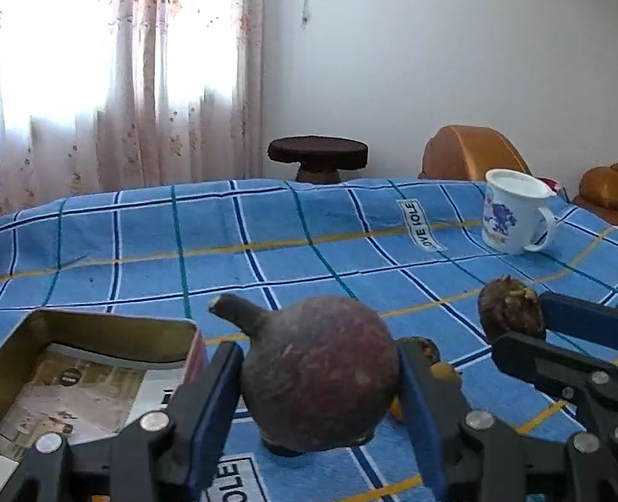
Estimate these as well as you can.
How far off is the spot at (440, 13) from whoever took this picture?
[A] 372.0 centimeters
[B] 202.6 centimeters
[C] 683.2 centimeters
[B]
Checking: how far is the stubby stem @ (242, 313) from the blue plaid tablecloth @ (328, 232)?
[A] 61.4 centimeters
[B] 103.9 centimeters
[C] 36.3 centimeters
[C]
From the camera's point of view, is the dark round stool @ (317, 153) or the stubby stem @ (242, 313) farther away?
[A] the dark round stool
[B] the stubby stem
[A]
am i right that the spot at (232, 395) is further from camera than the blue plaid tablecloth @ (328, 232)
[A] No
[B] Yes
[A]
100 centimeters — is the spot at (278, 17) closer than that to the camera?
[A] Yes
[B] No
[B]
